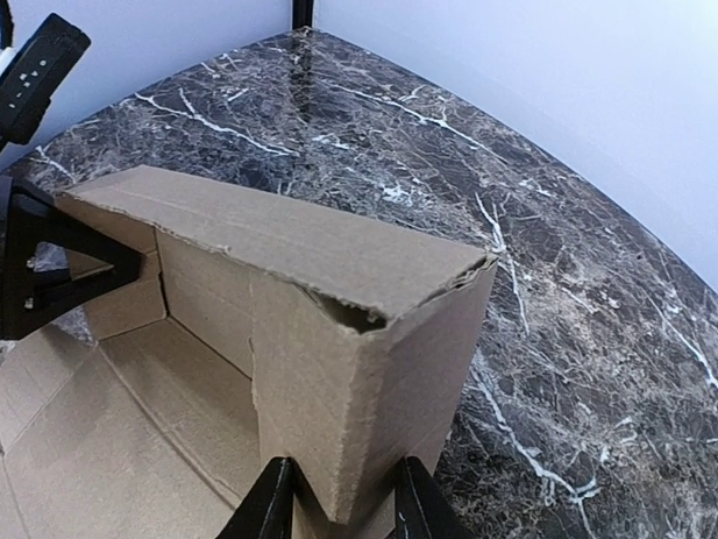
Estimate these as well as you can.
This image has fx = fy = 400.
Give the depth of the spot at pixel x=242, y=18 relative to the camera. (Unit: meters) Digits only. 0.587
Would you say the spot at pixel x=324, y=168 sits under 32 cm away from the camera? nope
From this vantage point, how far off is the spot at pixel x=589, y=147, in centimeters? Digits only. 47.8
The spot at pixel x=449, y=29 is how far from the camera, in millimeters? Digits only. 515
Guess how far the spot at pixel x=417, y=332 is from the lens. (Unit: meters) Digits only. 0.073
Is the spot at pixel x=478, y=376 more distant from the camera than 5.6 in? yep
